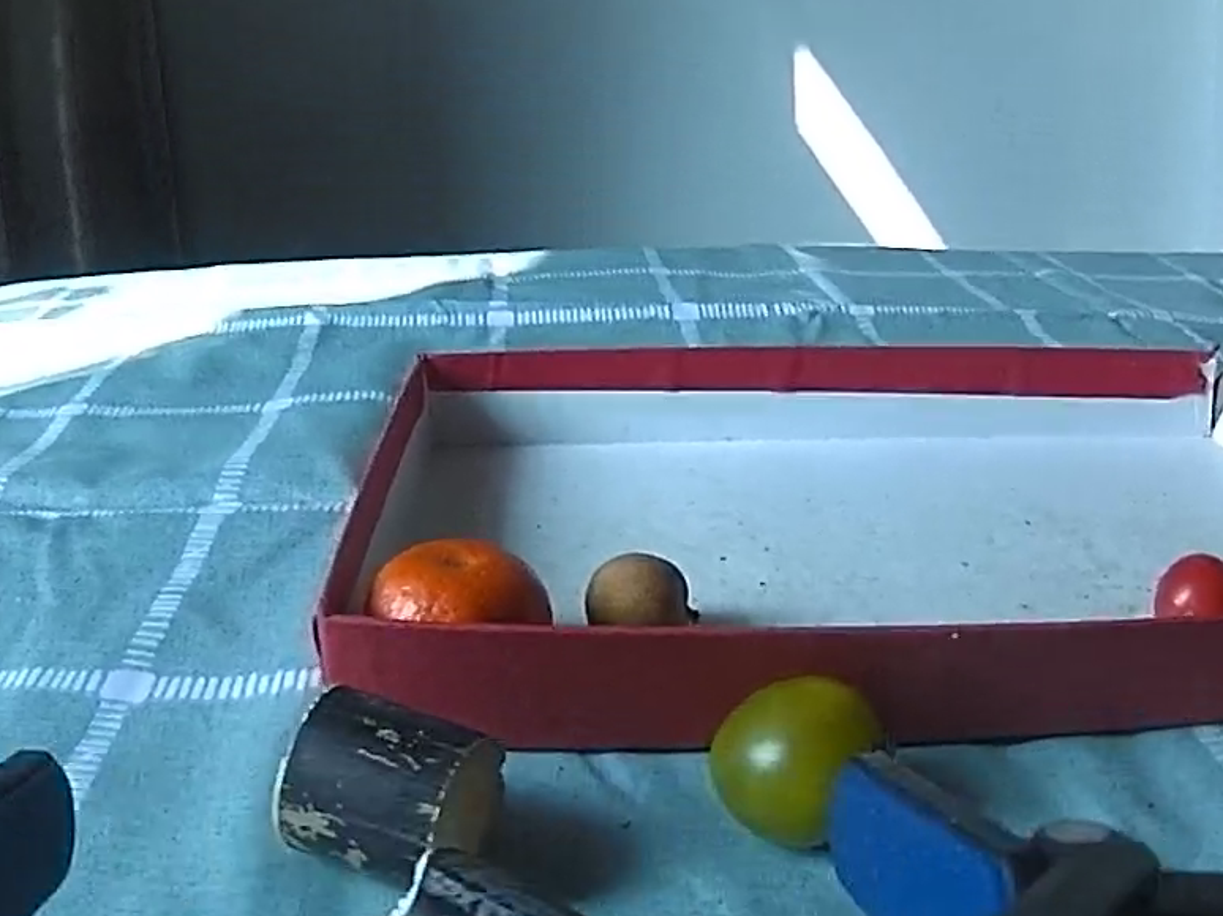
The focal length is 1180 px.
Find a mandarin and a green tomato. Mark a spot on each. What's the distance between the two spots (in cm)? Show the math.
Mandarin: at (460, 581), depth ≈ 26.4 cm
Green tomato: at (790, 757), depth ≈ 21.4 cm
Offset in the image plane ≈ 6.9 cm
Depth offset = 26.4 - 21.4 = 5.0 cm
Distance = sqrt(offset in the image plane^2 + depth offset^2) = sqrt(6.9^2 + 5.0^2) = 8.5 cm
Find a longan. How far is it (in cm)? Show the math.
Position in the image: (632, 589)
Edges: (585, 590), (688, 590)
Span in pixels = 688 - 585 = 103 px
Actual span ≈ 2.5 cm
Distance = focal length * actual span / span in pixels = 1180 * 2.5 / 103 = 28.6 cm
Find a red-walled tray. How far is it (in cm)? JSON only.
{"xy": [899, 686], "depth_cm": 23.7}
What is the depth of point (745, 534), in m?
0.35
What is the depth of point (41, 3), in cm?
115.2
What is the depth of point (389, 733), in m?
0.21
